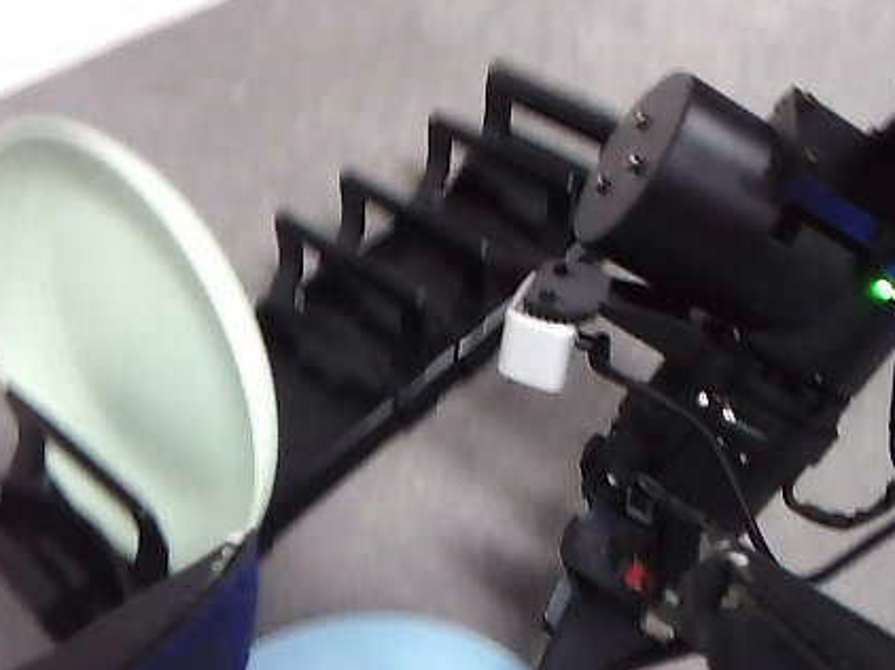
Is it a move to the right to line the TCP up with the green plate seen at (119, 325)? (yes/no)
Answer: No
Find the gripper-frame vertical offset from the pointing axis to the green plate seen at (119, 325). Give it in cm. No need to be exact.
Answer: 6cm down
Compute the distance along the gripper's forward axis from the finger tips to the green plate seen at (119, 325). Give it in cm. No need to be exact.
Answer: 29cm
